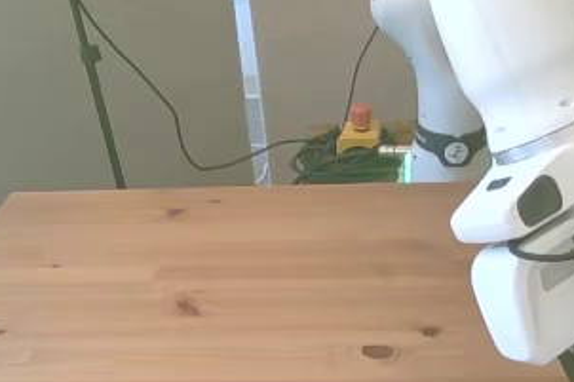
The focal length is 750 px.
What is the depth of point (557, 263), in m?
0.465
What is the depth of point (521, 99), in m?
0.451
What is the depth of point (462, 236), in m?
0.476
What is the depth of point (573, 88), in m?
0.446
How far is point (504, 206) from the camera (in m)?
0.445
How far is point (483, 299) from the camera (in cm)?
47.1
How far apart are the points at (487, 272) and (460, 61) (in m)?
0.132
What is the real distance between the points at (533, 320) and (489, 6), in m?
0.187
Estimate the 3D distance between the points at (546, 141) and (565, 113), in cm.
2.0
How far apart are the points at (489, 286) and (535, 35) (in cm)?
15.1
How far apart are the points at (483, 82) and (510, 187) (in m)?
0.066
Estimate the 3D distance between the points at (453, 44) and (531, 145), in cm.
7.9
